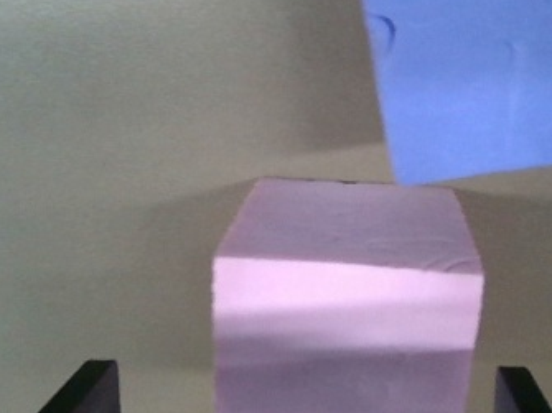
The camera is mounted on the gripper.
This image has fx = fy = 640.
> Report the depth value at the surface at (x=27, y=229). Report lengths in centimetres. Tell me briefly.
Measured from the camera, the surface at (x=27, y=229) is 22.2 cm away.
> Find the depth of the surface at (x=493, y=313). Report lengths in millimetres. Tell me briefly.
Looking through the camera, the surface at (x=493, y=313) is about 208 mm away.
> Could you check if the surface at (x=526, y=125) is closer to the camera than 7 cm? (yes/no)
No.
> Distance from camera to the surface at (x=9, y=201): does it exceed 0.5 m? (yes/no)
No.
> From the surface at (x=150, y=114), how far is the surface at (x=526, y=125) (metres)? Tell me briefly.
The real-world distance between the surface at (x=150, y=114) and the surface at (x=526, y=125) is approximately 0.117 m.
